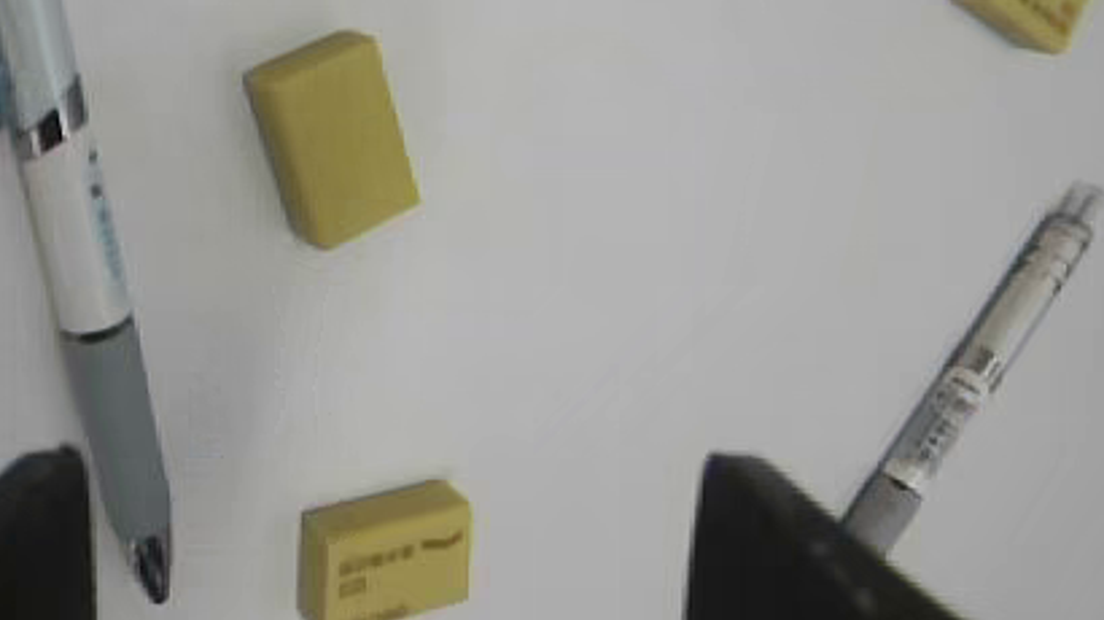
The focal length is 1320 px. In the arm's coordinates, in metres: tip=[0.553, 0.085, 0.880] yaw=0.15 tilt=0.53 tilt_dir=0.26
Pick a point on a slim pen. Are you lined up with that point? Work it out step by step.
Slim pen: at (52, 190)
Spot straight below the gripper: (47, 222)
Error right in the image ≈ 0.002 m
Error up in the image ≈ 0.005 m
Image right, in the arm's axes = (cos(yaw), sin(yaw)) = (cos(0.15), sin(0.15)) = (0.989, 0.149)
Image up, in the arm's axes = (-sin(yaw), cos(yaw)) = (-0.149, 0.989)
Move = error right × image right + error up × image up = 0.002 × (0.989, 0.149) + 0.005 × (-0.149, 0.989) = (0.001, 0.005) m
New position = tip + move = (0.553, 0.085) + (0.001, 0.005) = (0.554, 0.090) m
Distance to move = √(0.001² + 0.005²) = 0.005 m
Lined up (within 0.02 m)? 0.005 < 0.02, so yes
